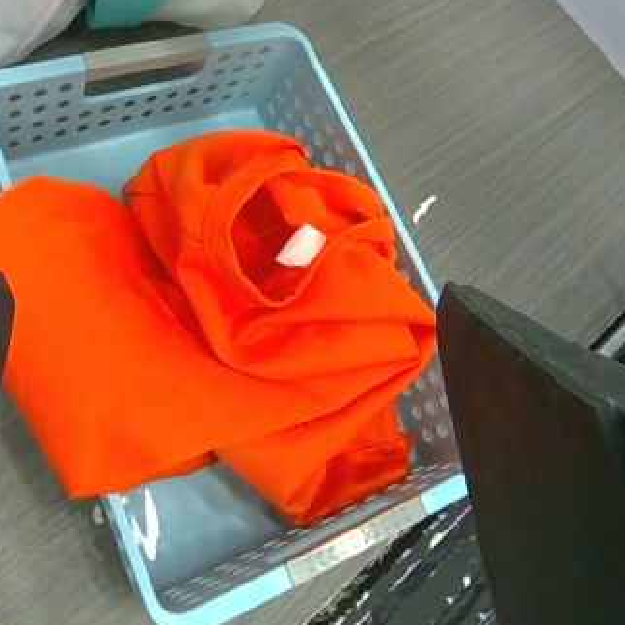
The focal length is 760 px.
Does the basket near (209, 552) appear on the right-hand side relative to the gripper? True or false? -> False.
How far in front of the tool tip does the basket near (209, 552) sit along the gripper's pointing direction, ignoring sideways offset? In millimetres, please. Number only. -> 34
